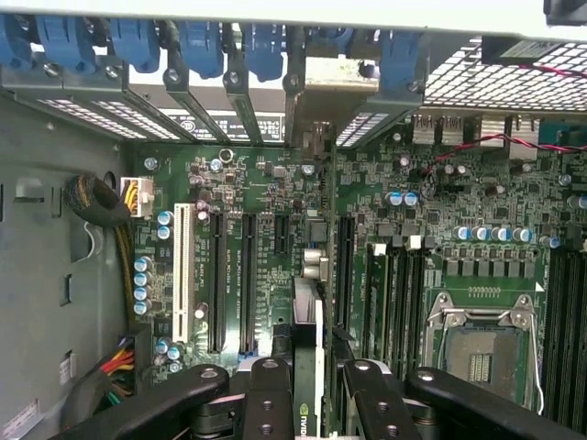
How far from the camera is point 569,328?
0.791ft

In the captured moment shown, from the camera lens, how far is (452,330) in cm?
23.9

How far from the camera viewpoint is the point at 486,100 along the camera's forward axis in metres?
0.183

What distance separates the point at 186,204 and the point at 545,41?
18.7 cm

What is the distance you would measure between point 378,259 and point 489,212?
0.081m

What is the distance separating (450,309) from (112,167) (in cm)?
23.2

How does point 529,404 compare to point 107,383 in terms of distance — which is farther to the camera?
point 529,404

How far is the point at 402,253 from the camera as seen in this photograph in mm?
232

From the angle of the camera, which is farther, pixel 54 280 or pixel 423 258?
pixel 423 258

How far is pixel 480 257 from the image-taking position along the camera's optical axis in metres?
0.238

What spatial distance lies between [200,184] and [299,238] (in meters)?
0.072

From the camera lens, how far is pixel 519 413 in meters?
0.082

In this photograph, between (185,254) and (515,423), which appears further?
(185,254)

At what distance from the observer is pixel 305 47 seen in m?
0.116

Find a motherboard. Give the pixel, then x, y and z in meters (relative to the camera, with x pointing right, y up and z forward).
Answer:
(266,228), at (-0.017, -0.003, 0.234)

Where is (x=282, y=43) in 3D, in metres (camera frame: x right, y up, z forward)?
(-0.003, 0.058, 0.115)

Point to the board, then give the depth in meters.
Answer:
(276,193), 0.233 meters

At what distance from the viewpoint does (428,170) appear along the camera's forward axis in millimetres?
212

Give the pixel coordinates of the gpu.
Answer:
(305, 316)

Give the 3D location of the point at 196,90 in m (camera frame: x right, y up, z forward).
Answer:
(-0.034, 0.048, 0.128)
